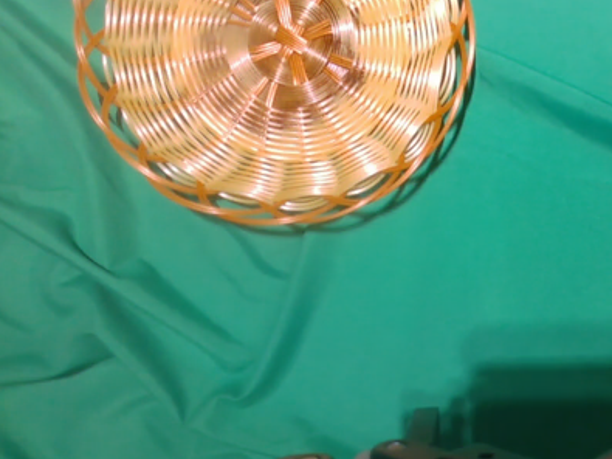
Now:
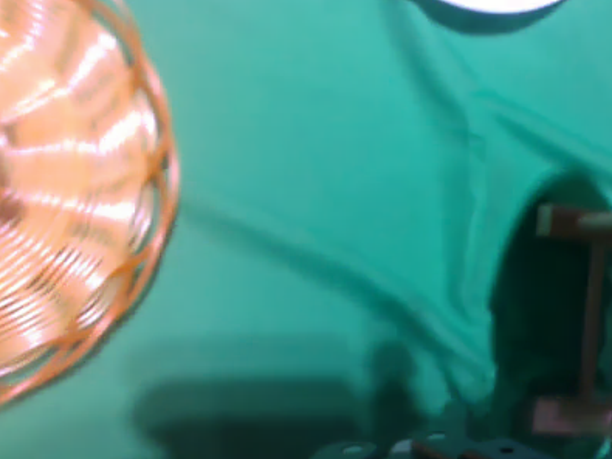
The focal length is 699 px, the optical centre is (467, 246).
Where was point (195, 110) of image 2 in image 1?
out of view
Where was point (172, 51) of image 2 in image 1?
out of view
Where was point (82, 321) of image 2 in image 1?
[407, 157]
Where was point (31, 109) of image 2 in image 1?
out of view
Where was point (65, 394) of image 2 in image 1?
[393, 221]
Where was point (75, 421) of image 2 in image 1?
[400, 242]
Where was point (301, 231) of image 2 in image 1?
[575, 93]
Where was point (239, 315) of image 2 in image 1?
[522, 165]
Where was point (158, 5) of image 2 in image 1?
out of view
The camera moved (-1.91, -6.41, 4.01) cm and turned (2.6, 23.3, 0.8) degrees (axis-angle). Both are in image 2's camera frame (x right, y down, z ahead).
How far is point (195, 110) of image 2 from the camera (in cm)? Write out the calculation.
In image 1: out of view, so can't triangulate
Depth ≈ 35.6 cm
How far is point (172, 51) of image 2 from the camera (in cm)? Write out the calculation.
In image 1: out of view, so can't triangulate
Depth ≈ 35.4 cm
